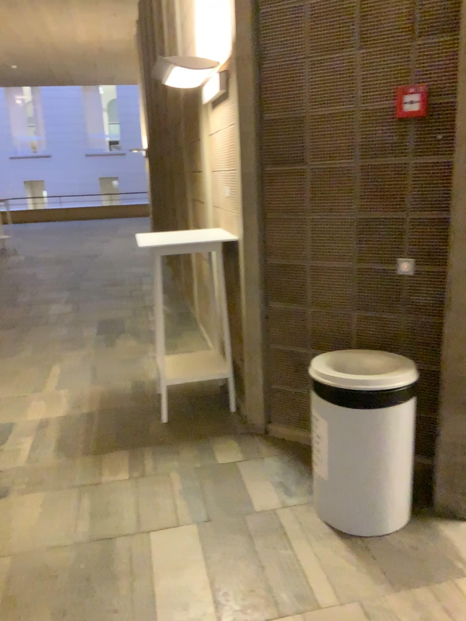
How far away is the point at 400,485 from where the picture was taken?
2281mm

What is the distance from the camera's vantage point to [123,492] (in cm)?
264

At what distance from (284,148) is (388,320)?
1.04 m

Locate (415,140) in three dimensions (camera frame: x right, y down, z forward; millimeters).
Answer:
(838, -747, 2377)

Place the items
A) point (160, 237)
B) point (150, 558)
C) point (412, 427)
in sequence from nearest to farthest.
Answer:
1. point (150, 558)
2. point (412, 427)
3. point (160, 237)

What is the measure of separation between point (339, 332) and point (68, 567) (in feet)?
5.59

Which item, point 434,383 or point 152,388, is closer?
point 434,383

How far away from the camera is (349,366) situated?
2.31 m

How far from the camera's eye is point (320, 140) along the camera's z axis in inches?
102

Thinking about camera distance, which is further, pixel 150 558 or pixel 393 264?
pixel 393 264

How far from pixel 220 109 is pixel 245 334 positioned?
4.52 feet

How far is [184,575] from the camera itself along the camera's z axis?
209 cm

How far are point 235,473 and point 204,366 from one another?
110cm

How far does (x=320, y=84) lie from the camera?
2.53 meters

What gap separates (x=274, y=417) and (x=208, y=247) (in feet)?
3.63

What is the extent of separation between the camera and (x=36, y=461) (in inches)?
117

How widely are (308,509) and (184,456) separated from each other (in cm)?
81

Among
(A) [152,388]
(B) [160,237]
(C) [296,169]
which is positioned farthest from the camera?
(A) [152,388]

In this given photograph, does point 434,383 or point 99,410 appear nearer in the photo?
point 434,383

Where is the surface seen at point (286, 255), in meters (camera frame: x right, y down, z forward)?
(0.30, -0.27, 2.84)

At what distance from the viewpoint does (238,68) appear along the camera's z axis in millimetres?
2711

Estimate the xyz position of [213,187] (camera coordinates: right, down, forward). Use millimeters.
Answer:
(-126, -799, 3549)

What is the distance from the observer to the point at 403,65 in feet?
7.65
